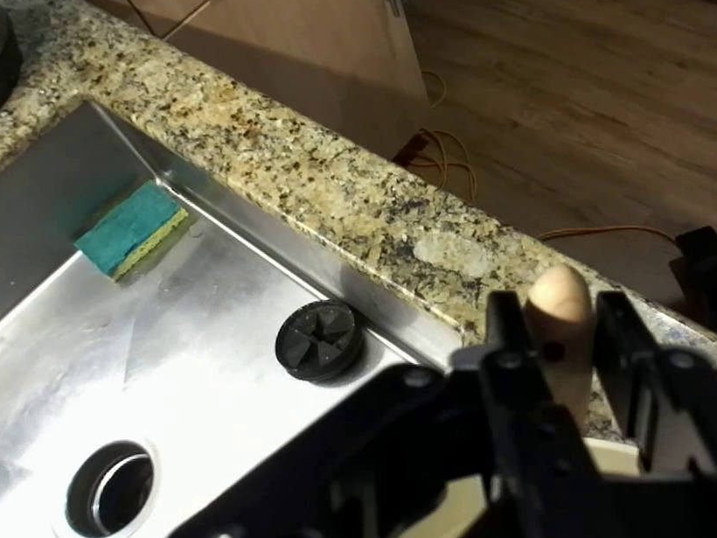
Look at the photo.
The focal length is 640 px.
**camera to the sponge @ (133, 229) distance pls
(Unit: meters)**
approx. 0.736 m

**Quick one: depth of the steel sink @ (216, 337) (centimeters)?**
approx. 67.6 cm

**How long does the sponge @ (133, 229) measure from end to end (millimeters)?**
approx. 114 mm

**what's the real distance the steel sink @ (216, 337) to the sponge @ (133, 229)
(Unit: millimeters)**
approx. 176 mm

